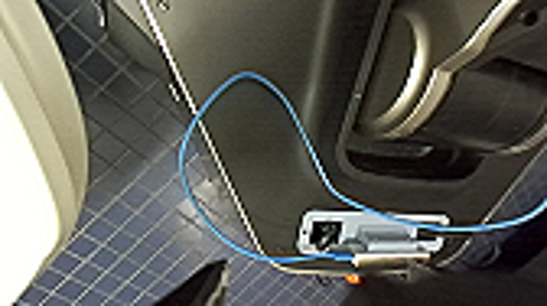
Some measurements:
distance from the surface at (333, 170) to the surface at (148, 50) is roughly 22.7cm
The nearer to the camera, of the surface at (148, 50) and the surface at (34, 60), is the surface at (34, 60).
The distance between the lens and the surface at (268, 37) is 26.7cm.
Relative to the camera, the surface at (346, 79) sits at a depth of 27.4cm.
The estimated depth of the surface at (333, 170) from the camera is 31.6cm.
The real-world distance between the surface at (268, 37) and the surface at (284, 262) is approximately 23.7cm.
